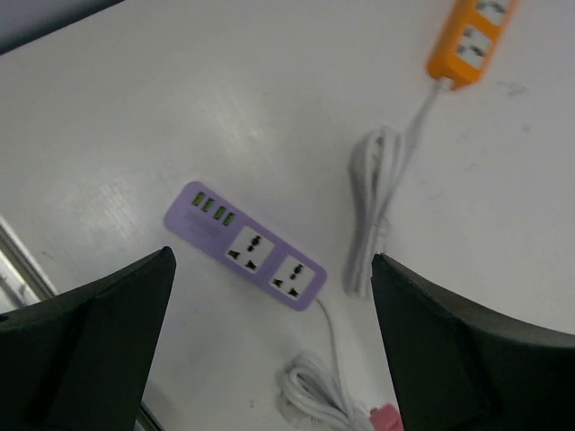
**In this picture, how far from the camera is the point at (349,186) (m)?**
0.369 m.

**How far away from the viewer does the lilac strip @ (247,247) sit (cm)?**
31.8 cm.

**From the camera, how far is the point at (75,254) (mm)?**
311 mm.

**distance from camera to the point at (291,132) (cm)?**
34.7 cm.

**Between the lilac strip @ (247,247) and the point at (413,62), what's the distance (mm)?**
263 mm.

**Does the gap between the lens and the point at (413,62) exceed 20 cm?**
Yep.

